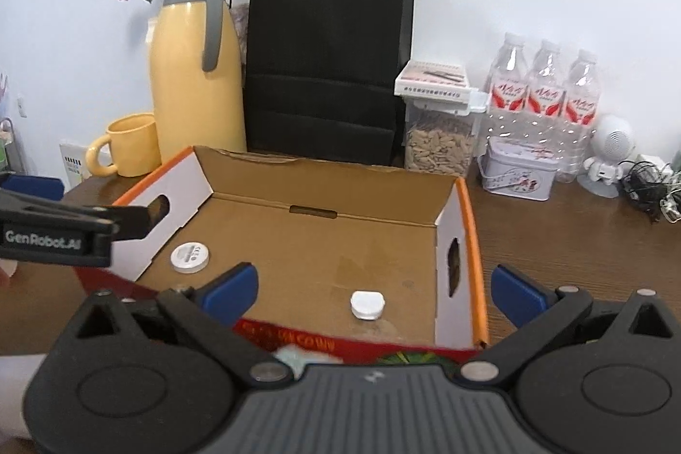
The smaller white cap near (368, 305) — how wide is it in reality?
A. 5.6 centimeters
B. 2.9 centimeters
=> B.
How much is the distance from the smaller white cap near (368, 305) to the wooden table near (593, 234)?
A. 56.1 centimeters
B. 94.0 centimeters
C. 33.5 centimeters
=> C.
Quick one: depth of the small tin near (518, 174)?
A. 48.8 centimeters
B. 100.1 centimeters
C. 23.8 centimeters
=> A.
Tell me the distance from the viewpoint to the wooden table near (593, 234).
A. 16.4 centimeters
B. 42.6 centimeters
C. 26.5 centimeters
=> B.
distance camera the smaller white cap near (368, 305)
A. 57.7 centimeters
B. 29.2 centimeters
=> B.
